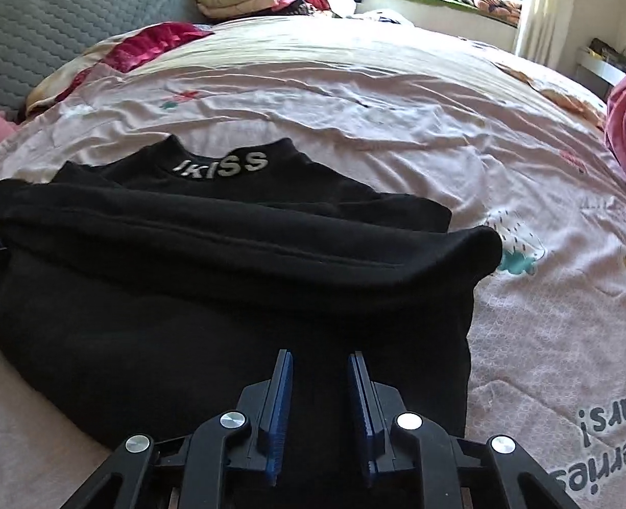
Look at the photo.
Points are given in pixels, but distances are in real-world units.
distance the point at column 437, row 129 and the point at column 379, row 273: 275 millimetres
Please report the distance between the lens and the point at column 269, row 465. 61 millimetres
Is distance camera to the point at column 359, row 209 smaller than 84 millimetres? no
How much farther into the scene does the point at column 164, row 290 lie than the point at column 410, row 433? 87 millimetres
